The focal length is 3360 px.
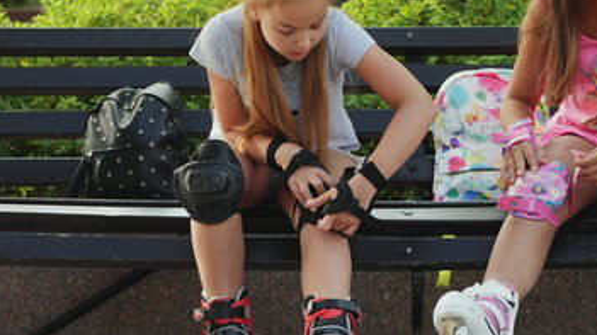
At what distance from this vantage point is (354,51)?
886cm

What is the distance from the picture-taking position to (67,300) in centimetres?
1036

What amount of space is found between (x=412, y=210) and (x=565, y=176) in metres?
0.53

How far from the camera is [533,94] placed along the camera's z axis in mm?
9250

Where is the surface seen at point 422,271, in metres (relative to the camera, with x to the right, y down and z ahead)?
(0.33, 0.27, 8.90)

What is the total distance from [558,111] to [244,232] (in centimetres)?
114

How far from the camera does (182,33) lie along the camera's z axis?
10.6 metres

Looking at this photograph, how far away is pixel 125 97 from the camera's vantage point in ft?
32.3

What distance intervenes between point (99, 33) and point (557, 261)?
2.47 metres

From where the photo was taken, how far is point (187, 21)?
11.6 m

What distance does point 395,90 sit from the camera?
885 cm

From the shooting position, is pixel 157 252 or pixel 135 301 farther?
pixel 135 301

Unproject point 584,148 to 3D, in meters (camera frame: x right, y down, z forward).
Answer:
(0.76, -0.05, 8.90)

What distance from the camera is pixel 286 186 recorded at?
8591 mm

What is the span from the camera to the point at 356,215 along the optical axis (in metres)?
8.40

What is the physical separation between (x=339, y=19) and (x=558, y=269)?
1176mm

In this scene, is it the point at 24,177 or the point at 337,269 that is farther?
the point at 24,177

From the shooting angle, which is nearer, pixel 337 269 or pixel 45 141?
pixel 337 269

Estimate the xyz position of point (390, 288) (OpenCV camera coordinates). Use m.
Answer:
(0.28, 0.37, 10.25)

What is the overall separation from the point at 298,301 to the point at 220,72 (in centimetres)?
152

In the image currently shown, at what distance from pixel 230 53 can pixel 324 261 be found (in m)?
0.82
